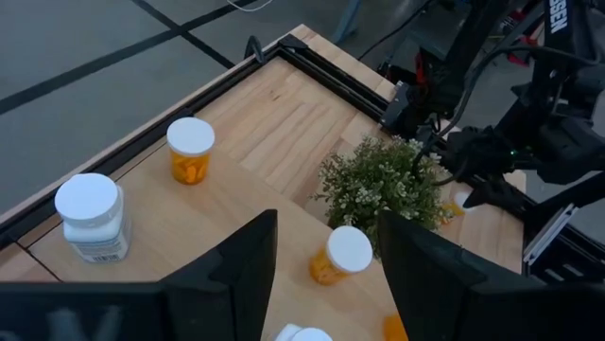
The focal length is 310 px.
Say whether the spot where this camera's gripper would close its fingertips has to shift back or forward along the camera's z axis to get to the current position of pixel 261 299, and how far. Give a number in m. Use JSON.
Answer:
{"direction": "back", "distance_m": 0.029}

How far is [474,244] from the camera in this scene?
0.639m

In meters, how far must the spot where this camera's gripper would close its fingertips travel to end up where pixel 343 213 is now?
0.298

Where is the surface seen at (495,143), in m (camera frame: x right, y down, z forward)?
(0.308, -0.048, 0.489)

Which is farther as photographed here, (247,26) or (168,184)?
(247,26)

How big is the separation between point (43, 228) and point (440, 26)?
246.3cm

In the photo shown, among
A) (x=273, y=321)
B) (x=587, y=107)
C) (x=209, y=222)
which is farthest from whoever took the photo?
(x=587, y=107)

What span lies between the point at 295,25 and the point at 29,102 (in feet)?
6.215

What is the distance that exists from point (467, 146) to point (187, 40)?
1.982 metres

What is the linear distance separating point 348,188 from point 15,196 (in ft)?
4.532

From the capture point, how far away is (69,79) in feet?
4.996

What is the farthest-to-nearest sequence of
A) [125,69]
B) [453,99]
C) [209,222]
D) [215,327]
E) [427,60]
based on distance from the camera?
[427,60]
[125,69]
[453,99]
[209,222]
[215,327]

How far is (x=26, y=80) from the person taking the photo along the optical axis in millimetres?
1437

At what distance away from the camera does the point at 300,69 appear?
0.767m

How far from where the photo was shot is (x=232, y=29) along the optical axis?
222.3cm

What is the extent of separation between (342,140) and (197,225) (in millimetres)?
426

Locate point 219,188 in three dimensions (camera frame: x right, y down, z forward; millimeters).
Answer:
(-98, 18, 356)

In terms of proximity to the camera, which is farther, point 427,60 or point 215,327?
point 427,60

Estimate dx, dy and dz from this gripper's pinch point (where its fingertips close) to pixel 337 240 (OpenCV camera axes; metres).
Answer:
(0.021, 0.045, 0.184)

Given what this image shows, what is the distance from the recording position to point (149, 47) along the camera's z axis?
6.004ft

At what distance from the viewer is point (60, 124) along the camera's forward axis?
1.375 metres

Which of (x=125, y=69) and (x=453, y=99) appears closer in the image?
(x=453, y=99)

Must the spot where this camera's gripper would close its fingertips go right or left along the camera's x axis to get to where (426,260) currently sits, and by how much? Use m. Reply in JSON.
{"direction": "right", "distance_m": 0.019}

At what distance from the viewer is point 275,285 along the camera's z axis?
1.038 ft

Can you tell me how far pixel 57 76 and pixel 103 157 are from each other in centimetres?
147.8

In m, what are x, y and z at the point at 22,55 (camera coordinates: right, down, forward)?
(-1.403, -0.584, 1.507)

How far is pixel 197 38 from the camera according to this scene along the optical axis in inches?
80.00
